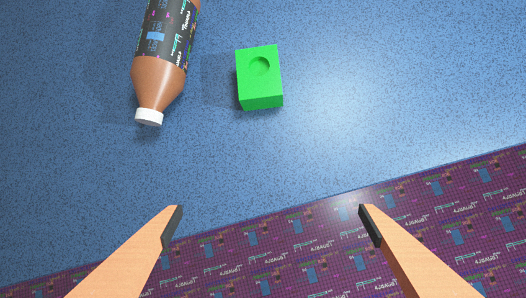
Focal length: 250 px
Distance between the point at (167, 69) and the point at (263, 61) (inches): 4.4
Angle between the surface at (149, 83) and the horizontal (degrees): 31
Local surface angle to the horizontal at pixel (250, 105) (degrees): 90
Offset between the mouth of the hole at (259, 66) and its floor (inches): 0.3
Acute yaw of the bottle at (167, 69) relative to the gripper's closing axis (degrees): 81
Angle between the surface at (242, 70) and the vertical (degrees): 90
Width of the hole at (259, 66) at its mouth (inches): 1.0
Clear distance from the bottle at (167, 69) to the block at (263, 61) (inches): 2.4
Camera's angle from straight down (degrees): 13
